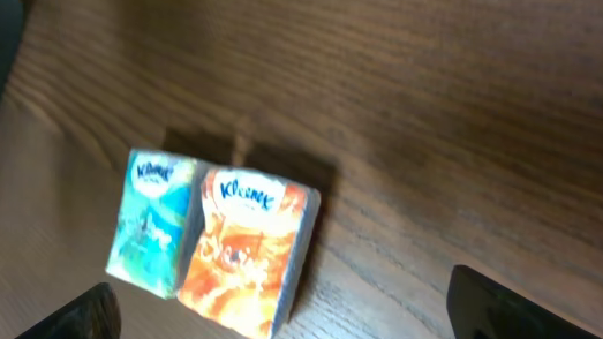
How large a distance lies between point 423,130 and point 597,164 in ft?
0.21

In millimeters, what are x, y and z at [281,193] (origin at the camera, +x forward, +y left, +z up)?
(166, 9, -10)

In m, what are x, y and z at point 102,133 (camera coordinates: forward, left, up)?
(0.258, 0.143, 0.026)

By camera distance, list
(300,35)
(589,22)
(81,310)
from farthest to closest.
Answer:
1. (300,35)
2. (589,22)
3. (81,310)

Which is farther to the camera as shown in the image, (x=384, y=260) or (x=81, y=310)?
(x=384, y=260)

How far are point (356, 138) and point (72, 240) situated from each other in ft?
0.71

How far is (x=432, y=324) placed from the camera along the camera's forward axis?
16.6 cm

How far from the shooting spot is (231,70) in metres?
0.22

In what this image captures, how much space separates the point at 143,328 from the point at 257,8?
0.679 feet

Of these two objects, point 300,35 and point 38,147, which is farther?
point 38,147

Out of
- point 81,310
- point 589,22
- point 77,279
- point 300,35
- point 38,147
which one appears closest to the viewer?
point 81,310

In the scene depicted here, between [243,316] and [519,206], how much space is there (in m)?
0.12

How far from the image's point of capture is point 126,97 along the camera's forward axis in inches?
9.94

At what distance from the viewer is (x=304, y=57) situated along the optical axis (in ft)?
0.67

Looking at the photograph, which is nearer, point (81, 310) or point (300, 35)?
point (81, 310)

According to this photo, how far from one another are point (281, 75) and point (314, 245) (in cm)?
9.3

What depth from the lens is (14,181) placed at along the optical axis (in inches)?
11.58

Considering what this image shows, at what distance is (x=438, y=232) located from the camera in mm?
169

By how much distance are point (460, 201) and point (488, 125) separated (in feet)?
0.11

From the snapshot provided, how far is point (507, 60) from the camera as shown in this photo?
166mm

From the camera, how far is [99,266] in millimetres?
246

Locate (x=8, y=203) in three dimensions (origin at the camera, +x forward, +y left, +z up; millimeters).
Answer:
(294, 246, -29)

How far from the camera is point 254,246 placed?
16.7 cm
